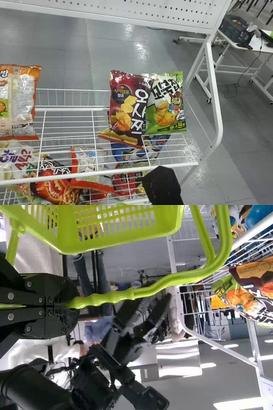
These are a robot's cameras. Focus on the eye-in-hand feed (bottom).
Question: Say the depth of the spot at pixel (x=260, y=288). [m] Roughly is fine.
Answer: 0.36 m

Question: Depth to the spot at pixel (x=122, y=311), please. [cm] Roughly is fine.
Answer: 25 cm

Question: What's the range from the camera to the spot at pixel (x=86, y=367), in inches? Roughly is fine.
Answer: 13 in

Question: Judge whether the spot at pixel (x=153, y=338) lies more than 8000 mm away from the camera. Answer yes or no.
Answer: No

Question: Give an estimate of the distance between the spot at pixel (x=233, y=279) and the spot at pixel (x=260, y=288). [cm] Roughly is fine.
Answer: 12 cm

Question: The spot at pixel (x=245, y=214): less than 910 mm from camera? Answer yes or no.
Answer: Yes

